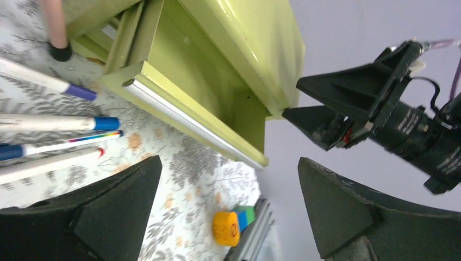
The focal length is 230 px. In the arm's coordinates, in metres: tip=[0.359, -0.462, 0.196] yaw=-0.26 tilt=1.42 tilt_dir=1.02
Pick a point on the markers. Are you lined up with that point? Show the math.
Markers: pixel (54, 124)
Going straight down, the gripper lands at: (67, 182)
Offset right in the picture ≈ -0.031 m
Offset up in the picture ≈ 0.049 m
Picture right, in the arm's axes = (cos(yaw), sin(yaw)) = (cos(-0.26), sin(-0.26)) = (0.966, -0.257)
Picture up, in the arm's axes = (-sin(yaw), cos(yaw)) = (0.257, 0.966)
Move = offset right · picture right + offset up · picture up = -0.031 · (0.966, -0.257) + 0.049 · (0.257, 0.966) = (-0.017, 0.055) m
New position = tip + move = (0.359, -0.462) + (-0.017, 0.055) = (0.342, -0.407) m
Length of the move = √((-0.017)² + 0.055²) = 0.058 m
Lined up (within 0.02 m)? 0.058 ≥ 0.02, so no
